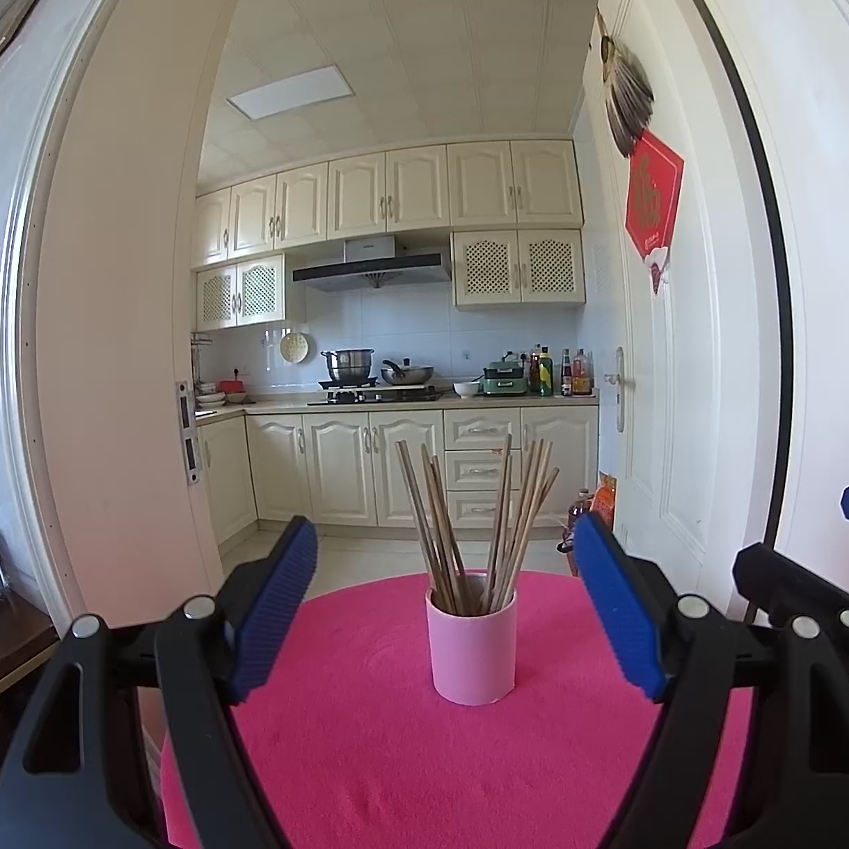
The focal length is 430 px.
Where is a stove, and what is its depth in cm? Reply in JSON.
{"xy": [371, 392], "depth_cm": 247.0}
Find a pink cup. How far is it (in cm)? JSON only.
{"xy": [472, 649], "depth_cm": 32.0}
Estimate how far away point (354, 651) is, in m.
0.42
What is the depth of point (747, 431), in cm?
48.5
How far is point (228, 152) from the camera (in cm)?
198.0
